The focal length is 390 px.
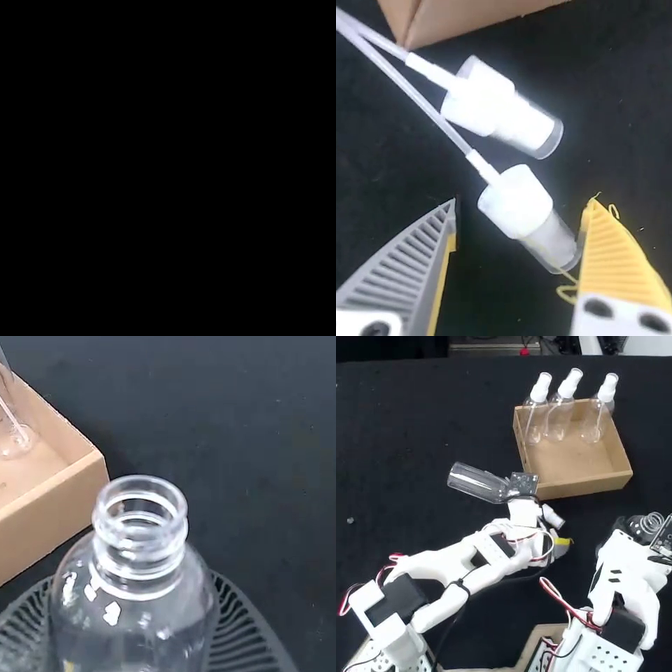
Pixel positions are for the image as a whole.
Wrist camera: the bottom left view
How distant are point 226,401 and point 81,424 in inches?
4.42

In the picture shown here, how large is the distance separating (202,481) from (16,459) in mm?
136

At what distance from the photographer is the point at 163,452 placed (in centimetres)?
27.9

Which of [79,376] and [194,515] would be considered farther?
[79,376]

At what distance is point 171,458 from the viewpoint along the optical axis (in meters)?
0.275

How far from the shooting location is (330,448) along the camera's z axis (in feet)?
0.891

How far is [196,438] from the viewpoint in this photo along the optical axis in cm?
28.4

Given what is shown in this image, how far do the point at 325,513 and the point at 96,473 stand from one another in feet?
0.453

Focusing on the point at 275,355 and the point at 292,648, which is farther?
the point at 275,355

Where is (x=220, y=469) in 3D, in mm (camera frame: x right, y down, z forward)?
(35, -23, 267)

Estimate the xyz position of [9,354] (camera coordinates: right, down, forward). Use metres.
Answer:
(-0.150, -0.141, 0.362)

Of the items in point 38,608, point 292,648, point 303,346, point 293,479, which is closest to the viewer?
point 38,608

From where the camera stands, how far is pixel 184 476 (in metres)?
0.266

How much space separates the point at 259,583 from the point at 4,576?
14.5 cm

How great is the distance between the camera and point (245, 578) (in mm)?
222

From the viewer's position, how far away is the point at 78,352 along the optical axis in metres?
0.355

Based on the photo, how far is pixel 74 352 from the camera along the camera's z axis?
0.354 m
